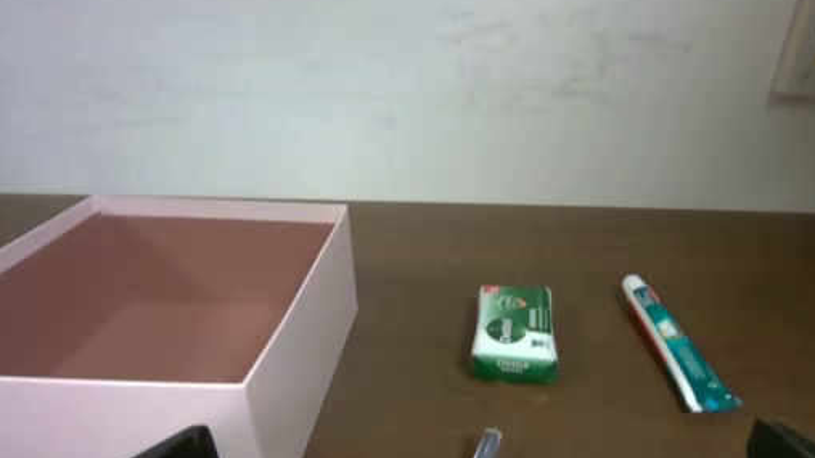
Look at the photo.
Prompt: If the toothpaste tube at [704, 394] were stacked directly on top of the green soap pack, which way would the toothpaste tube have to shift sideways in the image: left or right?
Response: left

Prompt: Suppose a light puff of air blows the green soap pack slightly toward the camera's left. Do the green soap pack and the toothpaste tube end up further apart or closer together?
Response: further apart

